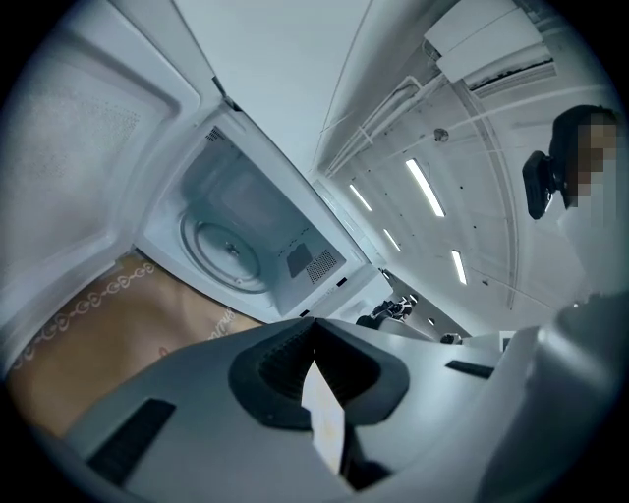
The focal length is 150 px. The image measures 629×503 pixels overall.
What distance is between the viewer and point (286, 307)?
0.29 m

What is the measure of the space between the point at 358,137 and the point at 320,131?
87.8 centimetres

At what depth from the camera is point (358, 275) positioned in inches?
10.73

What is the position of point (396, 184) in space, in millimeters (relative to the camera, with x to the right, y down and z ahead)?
(2173, -1764, 3540)

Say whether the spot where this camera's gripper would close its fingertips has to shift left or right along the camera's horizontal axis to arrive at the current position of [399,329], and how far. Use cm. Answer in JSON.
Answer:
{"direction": "right", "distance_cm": 6.0}

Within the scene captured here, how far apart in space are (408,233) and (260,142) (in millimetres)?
5412

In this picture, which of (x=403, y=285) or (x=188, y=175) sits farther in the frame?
(x=403, y=285)

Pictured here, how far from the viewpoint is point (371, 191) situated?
4.60 metres

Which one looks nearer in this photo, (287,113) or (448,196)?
(287,113)

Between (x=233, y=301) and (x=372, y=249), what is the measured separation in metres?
5.56

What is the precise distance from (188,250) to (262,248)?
257mm

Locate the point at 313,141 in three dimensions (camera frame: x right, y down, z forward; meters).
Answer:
(-0.059, -1.840, 2.210)

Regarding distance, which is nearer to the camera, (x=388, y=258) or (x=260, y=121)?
(x=260, y=121)

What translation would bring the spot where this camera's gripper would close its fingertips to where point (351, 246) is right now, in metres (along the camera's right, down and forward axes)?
(0.050, -0.058, 0.133)

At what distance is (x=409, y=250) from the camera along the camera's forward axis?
468.4 centimetres

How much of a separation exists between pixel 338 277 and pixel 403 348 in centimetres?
20.7

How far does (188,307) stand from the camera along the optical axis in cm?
17.4

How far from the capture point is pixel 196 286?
0.617 ft

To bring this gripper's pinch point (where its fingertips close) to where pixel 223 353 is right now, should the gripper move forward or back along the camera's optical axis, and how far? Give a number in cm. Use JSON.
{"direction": "back", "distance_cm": 5.4}

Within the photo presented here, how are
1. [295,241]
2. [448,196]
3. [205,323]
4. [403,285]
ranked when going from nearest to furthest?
[205,323] → [295,241] → [448,196] → [403,285]

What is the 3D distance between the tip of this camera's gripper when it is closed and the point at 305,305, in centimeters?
17.8

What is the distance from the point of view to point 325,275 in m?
0.27

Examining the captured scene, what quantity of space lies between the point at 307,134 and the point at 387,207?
12.317 feet

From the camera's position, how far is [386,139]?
2.87 metres

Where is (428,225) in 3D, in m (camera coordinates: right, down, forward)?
(3.132, -0.663, 3.555)

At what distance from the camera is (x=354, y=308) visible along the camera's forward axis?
0.27m

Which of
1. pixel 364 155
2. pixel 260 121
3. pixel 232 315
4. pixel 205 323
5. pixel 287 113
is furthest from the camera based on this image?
pixel 364 155
